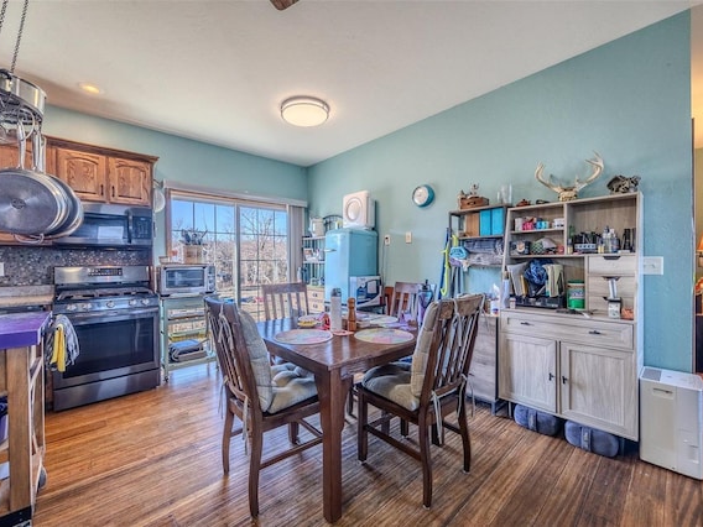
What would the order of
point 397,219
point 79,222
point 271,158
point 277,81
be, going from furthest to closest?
point 271,158 → point 397,219 → point 277,81 → point 79,222

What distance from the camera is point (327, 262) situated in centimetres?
427

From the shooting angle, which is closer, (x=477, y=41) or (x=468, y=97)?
(x=477, y=41)

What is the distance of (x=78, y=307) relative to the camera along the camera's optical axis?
2.71m

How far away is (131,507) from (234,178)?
3.72 m

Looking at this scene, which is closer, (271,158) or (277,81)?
(277,81)

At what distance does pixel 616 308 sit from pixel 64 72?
4.54 meters

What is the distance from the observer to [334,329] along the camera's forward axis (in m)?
2.18

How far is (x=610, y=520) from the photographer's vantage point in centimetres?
164

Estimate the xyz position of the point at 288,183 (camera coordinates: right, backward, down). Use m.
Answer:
(-1.00, -5.04, -1.26)

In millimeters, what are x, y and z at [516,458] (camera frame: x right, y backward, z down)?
(1055, -2132, 1253)

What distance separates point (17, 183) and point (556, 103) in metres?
3.70

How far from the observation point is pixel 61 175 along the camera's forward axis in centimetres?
284

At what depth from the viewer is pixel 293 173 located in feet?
16.8

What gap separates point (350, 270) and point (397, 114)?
182 cm

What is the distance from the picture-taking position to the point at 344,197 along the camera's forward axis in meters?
4.48

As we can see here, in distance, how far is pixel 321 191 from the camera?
5.04 meters

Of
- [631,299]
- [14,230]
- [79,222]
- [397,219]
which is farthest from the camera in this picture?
[397,219]

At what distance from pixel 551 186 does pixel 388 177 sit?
1.92 meters

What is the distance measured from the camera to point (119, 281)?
3209 mm

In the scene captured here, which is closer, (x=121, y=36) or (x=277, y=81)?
(x=121, y=36)

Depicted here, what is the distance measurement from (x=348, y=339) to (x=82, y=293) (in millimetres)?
2653

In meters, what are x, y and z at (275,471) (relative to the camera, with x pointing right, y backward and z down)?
(-0.47, -1.95, 1.27)
